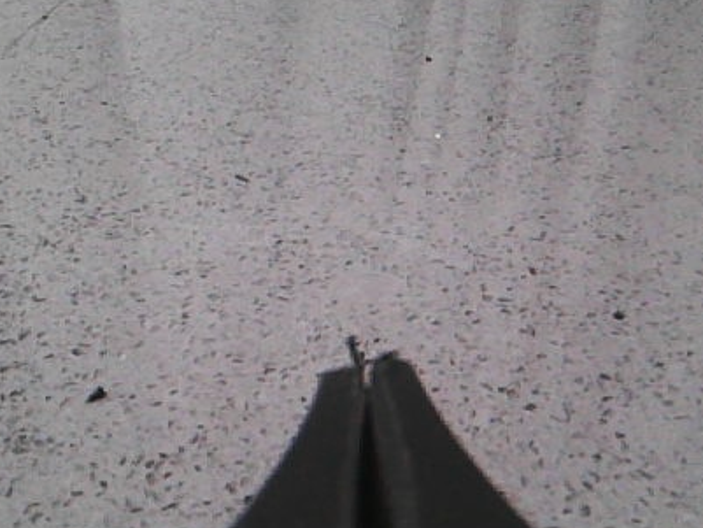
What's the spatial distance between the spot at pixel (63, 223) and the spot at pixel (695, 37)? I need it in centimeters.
28.7 centimeters or so.

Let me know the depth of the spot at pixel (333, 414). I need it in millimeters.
Looks like 99 millimeters.

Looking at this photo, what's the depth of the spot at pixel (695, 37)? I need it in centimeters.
Approximately 38.4 centimeters.

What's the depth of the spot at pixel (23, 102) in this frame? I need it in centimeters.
About 32.7 centimeters.

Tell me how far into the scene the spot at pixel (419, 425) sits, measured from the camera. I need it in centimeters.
Maybe 9.5 centimeters.

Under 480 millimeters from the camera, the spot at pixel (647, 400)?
yes

